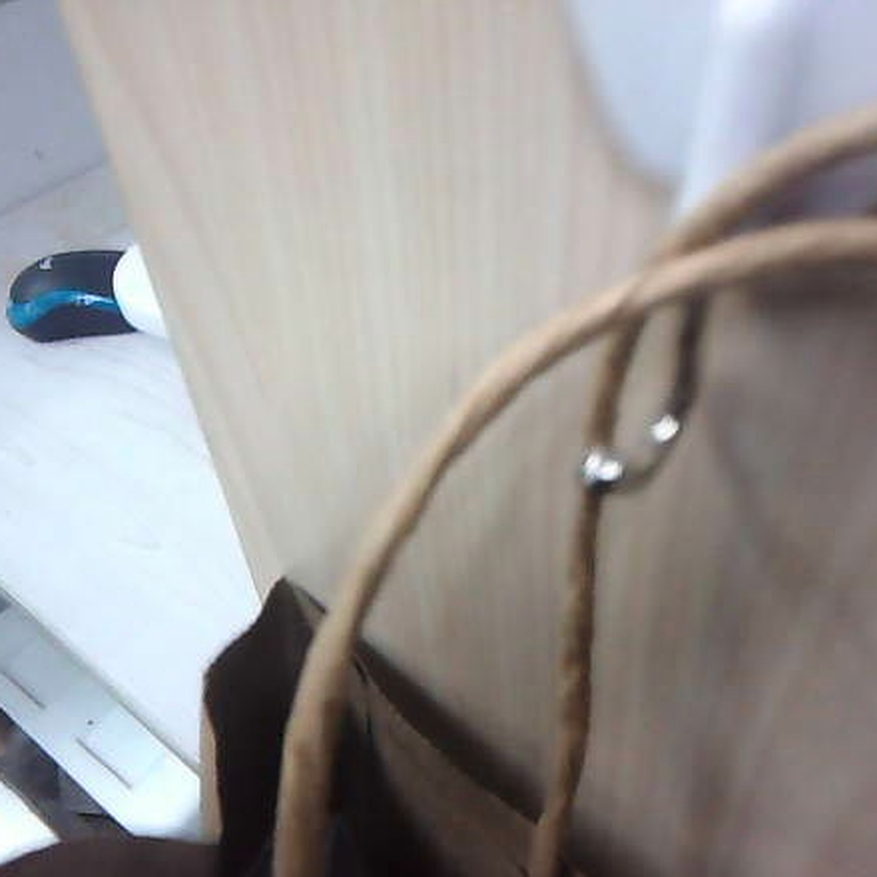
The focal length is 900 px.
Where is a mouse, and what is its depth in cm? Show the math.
Pixel: (62, 293)
Opposite edges: (63, 254), (72, 337)
Size in pixels = sqrt((72 - 63)^2 + (337 - 254)^2) = 83 px
Actual size ≈ 4.8 cm
Depth = focal length * actual size / size in pixels = 900 * 4.8 / 83 = 52.0 cm
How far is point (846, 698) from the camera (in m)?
0.095
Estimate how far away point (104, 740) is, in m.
0.633
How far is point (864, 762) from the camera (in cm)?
9.9
